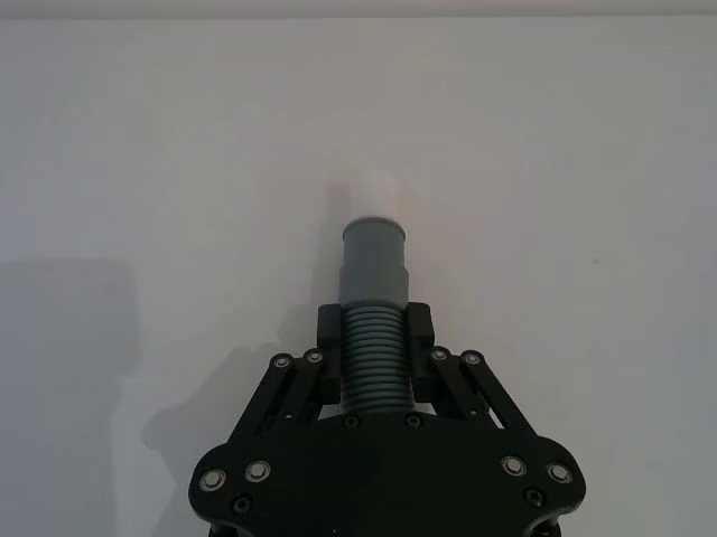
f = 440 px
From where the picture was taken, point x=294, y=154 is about 206 millimetres away.
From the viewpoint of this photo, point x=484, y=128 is 224 millimetres away.
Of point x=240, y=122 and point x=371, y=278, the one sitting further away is point x=240, y=122.
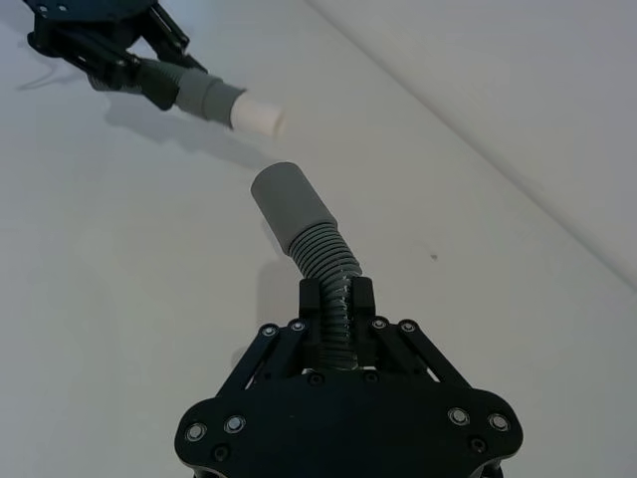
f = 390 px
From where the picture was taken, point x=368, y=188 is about 375 millimetres away.
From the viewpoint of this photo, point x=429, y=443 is 98 millimetres away.
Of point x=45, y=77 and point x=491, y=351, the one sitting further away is point x=45, y=77.
